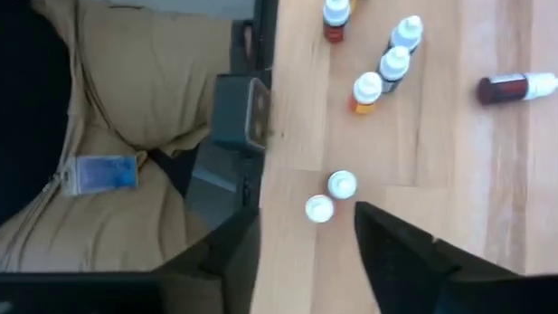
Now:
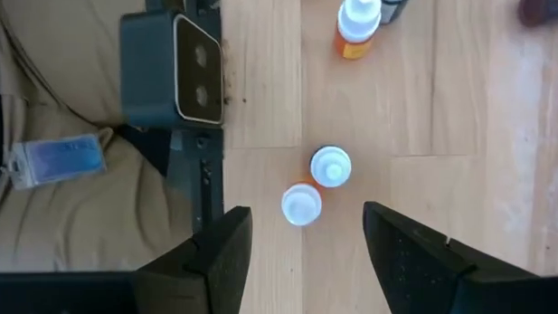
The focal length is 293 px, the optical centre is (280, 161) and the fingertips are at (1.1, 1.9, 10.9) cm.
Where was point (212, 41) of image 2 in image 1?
[267, 93]
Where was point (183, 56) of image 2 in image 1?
[253, 103]
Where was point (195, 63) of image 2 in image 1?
[258, 107]
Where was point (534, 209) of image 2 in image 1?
[488, 232]
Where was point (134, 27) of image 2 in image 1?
[225, 83]
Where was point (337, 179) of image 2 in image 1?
[346, 193]
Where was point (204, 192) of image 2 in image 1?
[245, 199]
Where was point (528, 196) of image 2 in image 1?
[484, 223]
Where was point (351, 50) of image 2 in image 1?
[361, 108]
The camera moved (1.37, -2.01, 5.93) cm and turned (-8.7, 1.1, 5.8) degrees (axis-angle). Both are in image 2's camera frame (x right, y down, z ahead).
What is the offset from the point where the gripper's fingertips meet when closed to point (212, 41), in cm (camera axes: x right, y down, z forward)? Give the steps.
Same point in image 1: (267, 93)
Lens distortion: small
With the camera's turn undone = (267, 93) rotated by (8.7, -1.1, -5.8) degrees = (251, 46)
Parallax in x = 251 - 212 = 39 px
Pixels from centre = 251 - 280 = -29 px
Depth = (focal length * move right - pixels from centre * move ahead) / parallax = (293 * 1.37 - (-29) * 5.93) / 39 = (401.41 - (-171.97)) / 39 = 573.38 / 39 = 14.7 cm
Right of the camera = (x - centre x) * depth / focal length = (212 - 280) * 14.7 / 293 = -3.4 cm
Down from the camera = (y - centre y) * depth / focal length = (41 - 161) * 14.7 / 293 = -6.0 cm
From the fingertips = (right, down, depth) - fingertips = (-3.4, -6.0, 14.7) - (1.1, 1.9, 10.9) = (-4.5, -7.9, 3.8) cm
Between the fingers? no
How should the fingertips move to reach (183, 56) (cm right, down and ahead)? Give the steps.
Same point in image 1: (253, 103)
Lens distortion: small
With the camera's turn undone = (253, 103) rotated by (8.7, -1.1, -5.8) degrees = (238, 58)
Parallax in x = 238 - 183 = 55 px
Pixels from centre = 238 - 280 = -42 px
Depth = (focal length * move right - pixels from centre * move ahead) / parallax = (293 * 1.37 - (-42) * 5.93) / 55 = (401.41 - (-249.06)) / 55 = 650.47 / 55 = 11.8 cm
Right of the camera = (x - centre x) * depth / focal length = (183 - 280) * 11.8 / 293 = -3.9 cm
Down from the camera = (y - centre y) * depth / focal length = (56 - 161) * 11.8 / 293 = -4.2 cm
From the fingertips = (right, down, depth) - fingertips = (-3.9, -4.2, 11.8) - (1.1, 1.9, 10.9) = (-5.0, -6.1, 0.9) cm
Between the fingers? no
